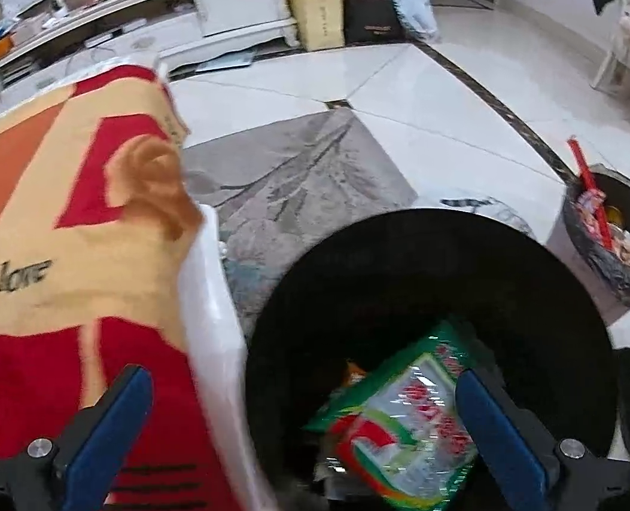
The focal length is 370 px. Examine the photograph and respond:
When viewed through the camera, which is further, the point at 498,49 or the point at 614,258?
the point at 498,49

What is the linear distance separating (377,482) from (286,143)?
98.0 centimetres

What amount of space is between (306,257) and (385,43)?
5.779 ft

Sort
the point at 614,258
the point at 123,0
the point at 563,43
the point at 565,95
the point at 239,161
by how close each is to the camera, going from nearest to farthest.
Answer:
the point at 614,258, the point at 239,161, the point at 123,0, the point at 565,95, the point at 563,43

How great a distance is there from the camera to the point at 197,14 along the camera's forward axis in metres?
1.323

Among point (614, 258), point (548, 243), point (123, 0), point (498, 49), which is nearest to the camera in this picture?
point (614, 258)

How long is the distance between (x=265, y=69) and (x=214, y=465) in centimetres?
158.2

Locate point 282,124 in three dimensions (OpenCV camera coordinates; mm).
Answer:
(-100, -421, 1127)

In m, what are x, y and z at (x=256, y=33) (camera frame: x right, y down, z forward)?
(-0.254, -1.025, 1.460)

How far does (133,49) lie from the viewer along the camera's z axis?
1.336 metres

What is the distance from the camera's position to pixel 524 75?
55.06 inches

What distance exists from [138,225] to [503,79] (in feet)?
5.468

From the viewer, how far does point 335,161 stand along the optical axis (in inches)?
38.95

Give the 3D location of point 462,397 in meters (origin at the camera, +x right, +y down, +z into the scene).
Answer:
(0.046, 0.043, 0.102)

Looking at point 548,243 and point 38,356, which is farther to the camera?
point 548,243

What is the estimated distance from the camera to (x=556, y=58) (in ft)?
5.204

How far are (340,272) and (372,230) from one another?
0.104ft

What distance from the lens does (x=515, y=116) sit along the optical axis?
1146 millimetres

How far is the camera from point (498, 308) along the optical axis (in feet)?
0.754

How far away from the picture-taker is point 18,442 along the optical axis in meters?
0.117

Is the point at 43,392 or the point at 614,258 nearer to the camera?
the point at 43,392

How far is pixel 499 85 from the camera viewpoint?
130.3 cm

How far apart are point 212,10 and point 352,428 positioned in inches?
66.28
